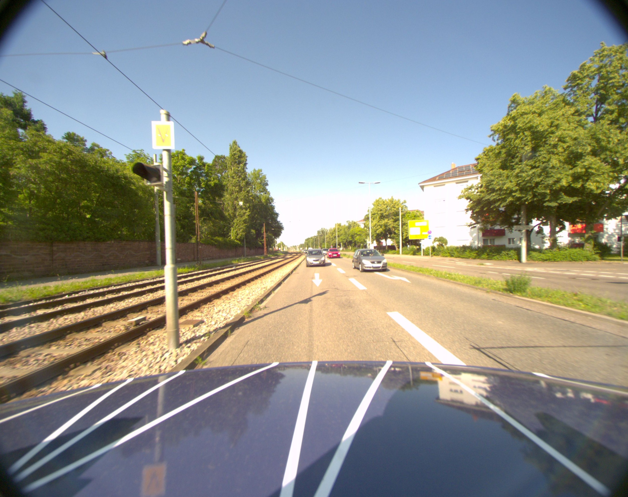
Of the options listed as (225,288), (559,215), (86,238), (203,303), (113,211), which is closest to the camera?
(203,303)

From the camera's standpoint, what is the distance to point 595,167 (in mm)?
13162

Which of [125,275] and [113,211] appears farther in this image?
[113,211]

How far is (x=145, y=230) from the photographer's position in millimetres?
19486

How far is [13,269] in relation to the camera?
11.0m

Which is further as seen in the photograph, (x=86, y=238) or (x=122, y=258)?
(x=122, y=258)

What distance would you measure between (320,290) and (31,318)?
331 inches

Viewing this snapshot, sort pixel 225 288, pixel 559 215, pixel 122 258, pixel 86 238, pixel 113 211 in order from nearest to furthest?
pixel 225 288, pixel 86 238, pixel 113 211, pixel 122 258, pixel 559 215

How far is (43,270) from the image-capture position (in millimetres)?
12210

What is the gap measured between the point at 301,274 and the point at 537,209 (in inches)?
813

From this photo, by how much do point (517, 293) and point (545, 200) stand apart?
1483cm

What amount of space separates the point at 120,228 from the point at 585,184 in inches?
1346

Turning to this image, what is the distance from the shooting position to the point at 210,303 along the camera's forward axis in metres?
6.87

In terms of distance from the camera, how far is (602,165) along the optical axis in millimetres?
13159

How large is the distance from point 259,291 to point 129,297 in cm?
494

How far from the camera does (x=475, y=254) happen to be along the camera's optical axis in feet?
81.0

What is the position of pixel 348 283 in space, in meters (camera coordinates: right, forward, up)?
(1.56, 10.47, -1.52)

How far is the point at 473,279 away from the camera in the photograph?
10.7 metres

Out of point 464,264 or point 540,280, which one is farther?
point 464,264

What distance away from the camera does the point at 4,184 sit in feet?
33.4

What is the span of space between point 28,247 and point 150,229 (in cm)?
896

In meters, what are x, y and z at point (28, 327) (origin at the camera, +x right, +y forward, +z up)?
(-6.33, 4.87, -1.68)

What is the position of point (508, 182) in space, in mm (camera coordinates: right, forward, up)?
(14618, 16660, 5174)
